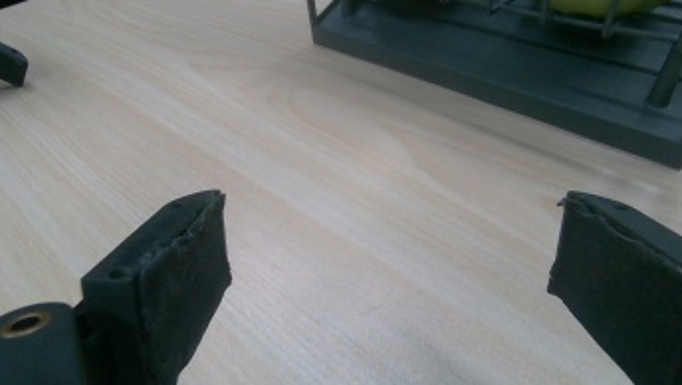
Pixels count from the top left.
In the actual world, the spot at pixel (173, 58) is how far from the rack seen at (526, 54)? Round it.
Answer:
24 cm
Depth comparison between the spot at pixel (117, 207) and the spot at pixel (173, 58): which is farther?
Answer:
the spot at pixel (173, 58)
The rack seen at (526, 54) and the spot at pixel (504, 171): which of them is farther from the lens?
Answer:
the rack seen at (526, 54)
Note to self: check how much farther the spot at pixel (183, 129) is from the camera than the spot at pixel (256, 276). Round it.
Answer:
8 cm
